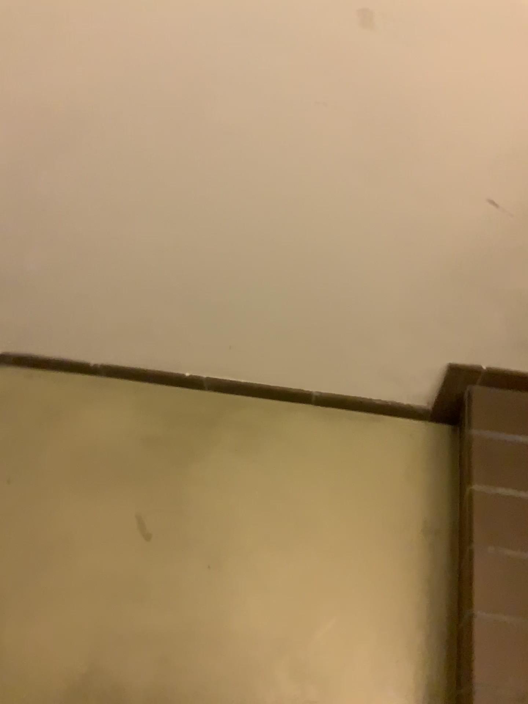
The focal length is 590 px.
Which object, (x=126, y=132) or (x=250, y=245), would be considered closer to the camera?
(x=126, y=132)

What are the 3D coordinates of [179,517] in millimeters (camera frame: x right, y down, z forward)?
(-176, 360, 1237)

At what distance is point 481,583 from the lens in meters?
0.98

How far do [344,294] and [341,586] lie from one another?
57 centimetres

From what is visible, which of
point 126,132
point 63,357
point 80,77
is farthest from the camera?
point 63,357

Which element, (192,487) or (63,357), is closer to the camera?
(192,487)

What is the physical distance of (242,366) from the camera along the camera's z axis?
1.28 meters

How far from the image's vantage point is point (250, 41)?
654 millimetres

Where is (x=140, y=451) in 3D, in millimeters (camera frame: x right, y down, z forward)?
(-274, 238, 1323)

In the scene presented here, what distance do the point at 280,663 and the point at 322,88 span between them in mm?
967

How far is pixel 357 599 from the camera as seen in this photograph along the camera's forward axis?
3.72ft

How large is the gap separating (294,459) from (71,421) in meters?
0.52

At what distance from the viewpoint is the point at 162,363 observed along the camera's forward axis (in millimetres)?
1332

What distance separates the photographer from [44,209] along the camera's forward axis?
3.14 feet

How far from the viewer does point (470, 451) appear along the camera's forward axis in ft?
3.58

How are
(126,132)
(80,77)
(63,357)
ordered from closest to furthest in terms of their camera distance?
(80,77) < (126,132) < (63,357)

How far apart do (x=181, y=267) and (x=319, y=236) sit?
26 cm

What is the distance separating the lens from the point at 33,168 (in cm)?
88

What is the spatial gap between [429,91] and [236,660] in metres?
0.99

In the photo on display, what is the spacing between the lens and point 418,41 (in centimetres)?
62

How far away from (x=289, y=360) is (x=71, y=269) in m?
0.46

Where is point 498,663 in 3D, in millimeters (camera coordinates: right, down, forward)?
(365, 494, 918)

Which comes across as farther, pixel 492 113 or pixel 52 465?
pixel 52 465
